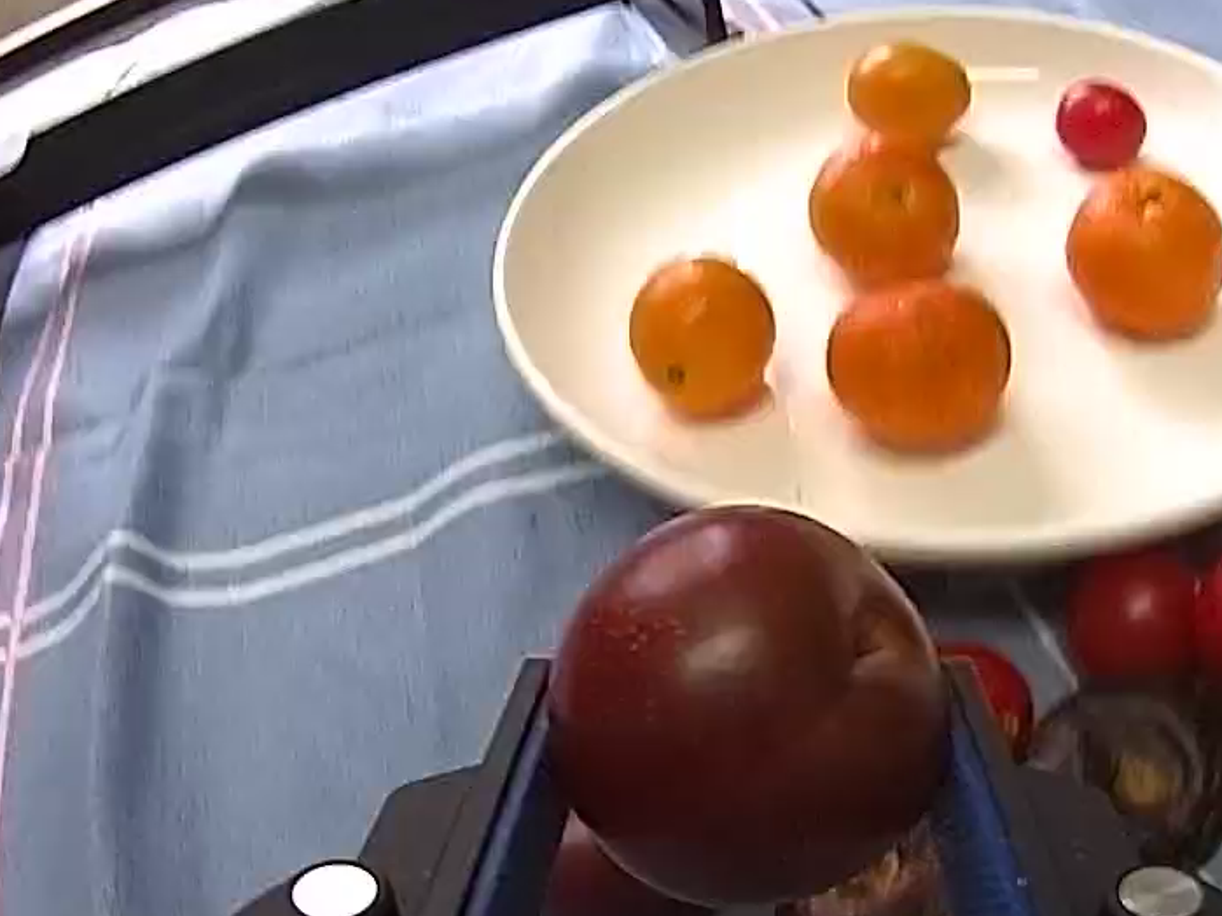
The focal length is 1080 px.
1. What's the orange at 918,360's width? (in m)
0.044m
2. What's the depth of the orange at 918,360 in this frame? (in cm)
24.2cm
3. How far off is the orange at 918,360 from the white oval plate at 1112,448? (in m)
0.057m
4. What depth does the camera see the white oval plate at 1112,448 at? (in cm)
25.6cm
